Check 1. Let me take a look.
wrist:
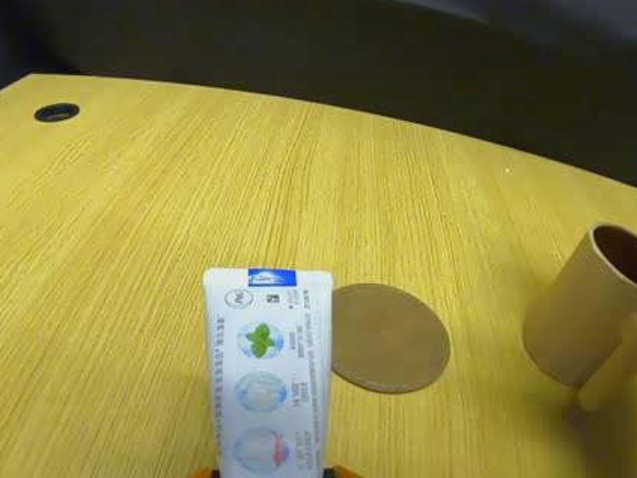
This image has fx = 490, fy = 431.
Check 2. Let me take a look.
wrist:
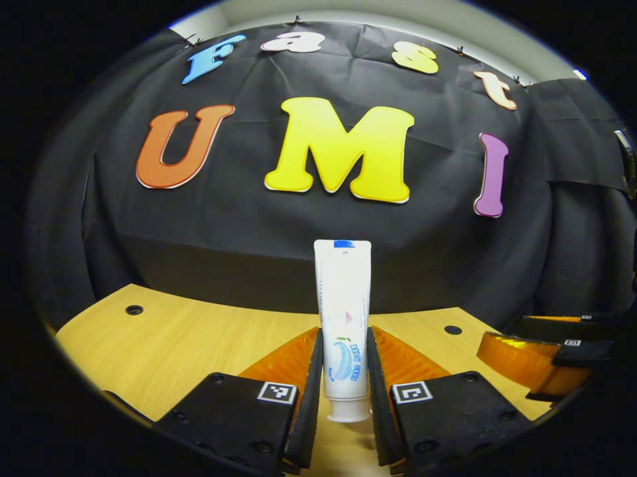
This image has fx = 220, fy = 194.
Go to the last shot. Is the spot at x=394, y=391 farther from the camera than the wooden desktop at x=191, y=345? no
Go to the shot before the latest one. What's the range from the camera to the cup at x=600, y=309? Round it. Maybe 10 inches.
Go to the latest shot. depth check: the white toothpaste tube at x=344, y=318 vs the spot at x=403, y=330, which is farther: the spot at x=403, y=330
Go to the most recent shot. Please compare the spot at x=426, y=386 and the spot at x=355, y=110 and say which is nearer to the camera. Should be the spot at x=426, y=386.
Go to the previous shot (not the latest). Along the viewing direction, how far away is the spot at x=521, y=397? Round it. About 11 inches.
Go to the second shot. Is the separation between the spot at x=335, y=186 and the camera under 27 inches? yes
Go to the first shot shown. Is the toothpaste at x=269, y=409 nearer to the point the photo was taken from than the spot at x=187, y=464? yes
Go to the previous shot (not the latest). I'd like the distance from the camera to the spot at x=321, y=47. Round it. It's 22 inches away.
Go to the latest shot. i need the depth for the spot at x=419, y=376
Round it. I'd say 3 inches.
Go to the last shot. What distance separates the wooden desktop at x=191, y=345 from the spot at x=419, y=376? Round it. Looks like 17 inches.
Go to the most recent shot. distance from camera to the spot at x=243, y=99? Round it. Roughly 18 inches.
